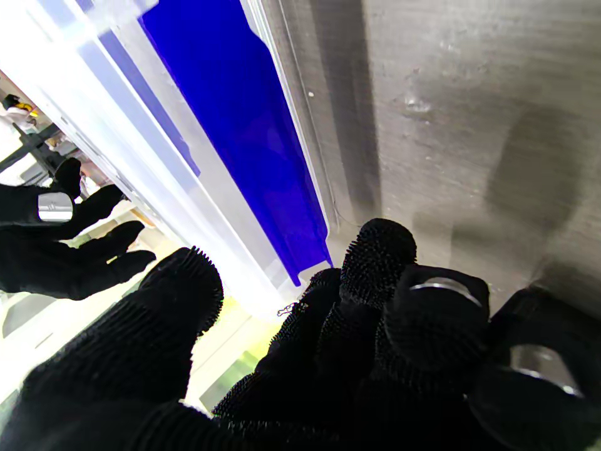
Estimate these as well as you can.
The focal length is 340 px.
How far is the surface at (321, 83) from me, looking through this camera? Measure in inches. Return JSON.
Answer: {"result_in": 5.2}
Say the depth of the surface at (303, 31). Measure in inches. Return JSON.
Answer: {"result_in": 4.7}
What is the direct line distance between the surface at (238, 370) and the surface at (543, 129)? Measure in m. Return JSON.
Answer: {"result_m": 0.502}
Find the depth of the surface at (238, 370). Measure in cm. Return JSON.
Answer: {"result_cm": 49.9}
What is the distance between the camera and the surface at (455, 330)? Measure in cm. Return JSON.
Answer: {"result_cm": 6.2}
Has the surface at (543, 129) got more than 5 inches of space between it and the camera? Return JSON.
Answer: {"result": false}
